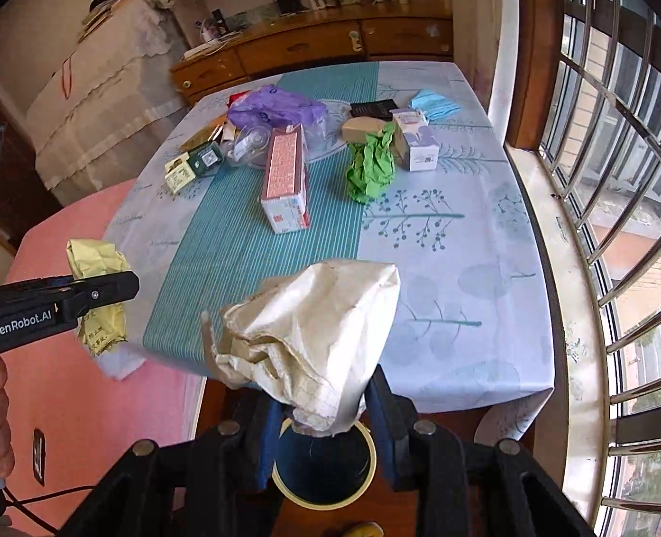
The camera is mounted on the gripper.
How far away does the surface at (340, 278) sit from the point where this was shot?
11.1 centimeters
Who's farther from the camera here, the surface at (289, 512) or the surface at (260, 279)?
the surface at (289, 512)
I want to know how far the surface at (265, 69) is from the camera.
96.1 centimeters
Please give distance of the surface at (260, 279) from the surface at (265, 69).
108.9 centimeters
